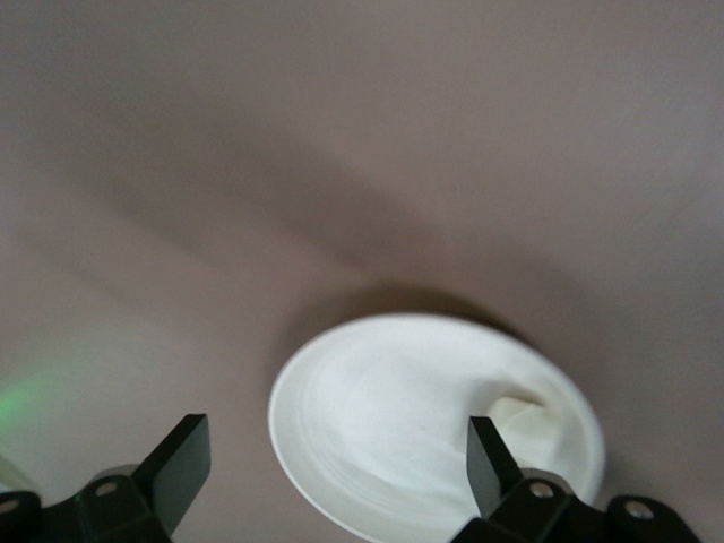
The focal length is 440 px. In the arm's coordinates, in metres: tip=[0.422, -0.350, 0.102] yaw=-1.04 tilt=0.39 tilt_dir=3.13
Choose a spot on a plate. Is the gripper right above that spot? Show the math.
Plate: at (396, 419)
Going straight down, the gripper lands at: (379, 323)
Offset right in the picture ≈ 0.008 m
Offset up in the picture ≈ -0.083 m
Picture right, in the arm's axes = (cos(yaw), sin(yaw)) = (cos(-1.04), sin(-1.04)) = (0.506, -0.862)
Picture up, in the arm's axes = (-sin(yaw), cos(yaw)) = (0.862, 0.506)
Move = offset right × picture right + offset up × picture up = 0.008 × (0.506, -0.862) + (-0.083) × (0.862, 0.506) = (-0.067, -0.049) m
New position = tip + move = (0.422, -0.350) + (-0.067, -0.049) = (0.355, -0.399) m
Distance to move = √((-0.067)² + (-0.049)²) = 0.083 m
Lined up (within 0.02 m)? 0.083 ≥ 0.02, so no
